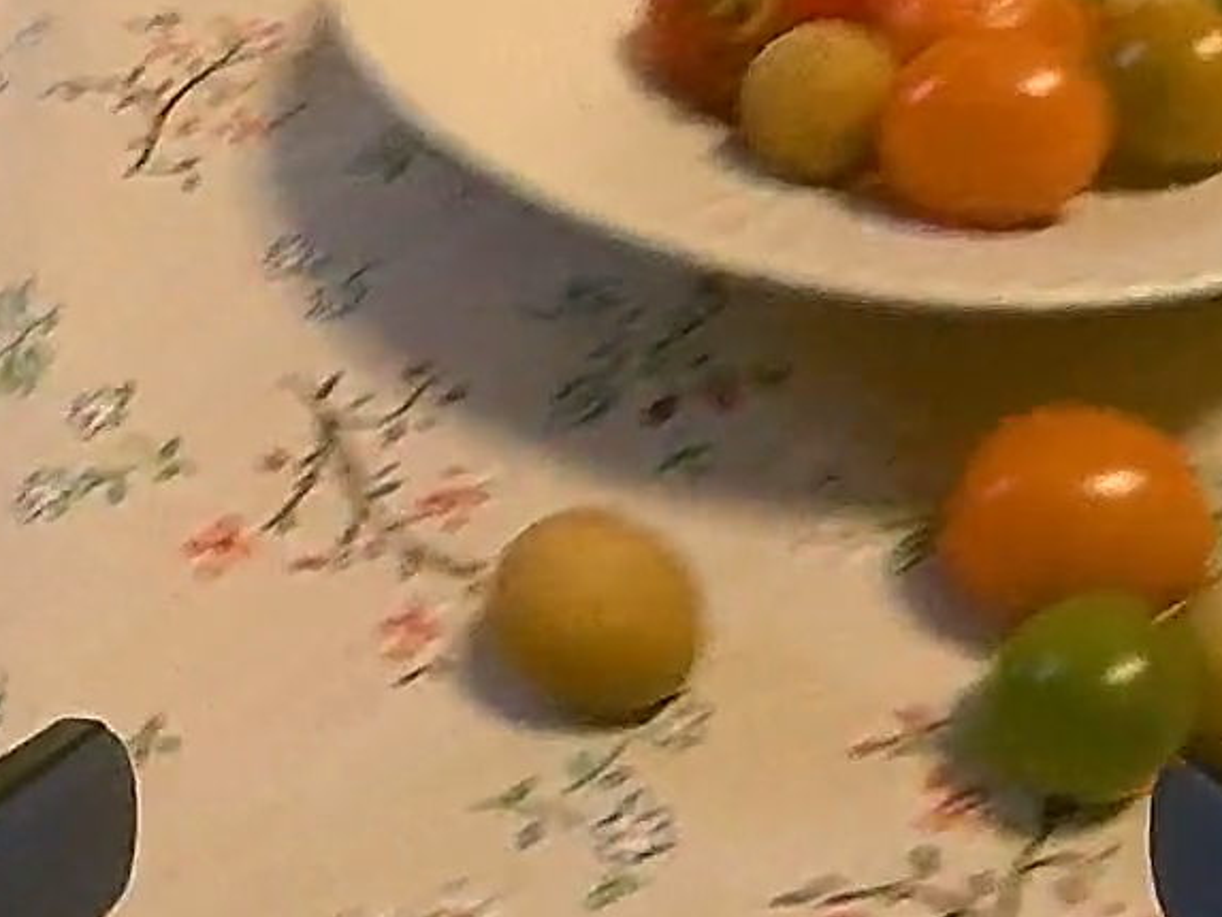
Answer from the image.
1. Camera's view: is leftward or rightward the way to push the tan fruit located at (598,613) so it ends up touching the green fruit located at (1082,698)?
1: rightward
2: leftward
1: rightward
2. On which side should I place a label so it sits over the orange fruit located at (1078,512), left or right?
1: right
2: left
1: right
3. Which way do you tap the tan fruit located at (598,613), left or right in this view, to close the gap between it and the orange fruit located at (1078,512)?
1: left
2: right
2: right
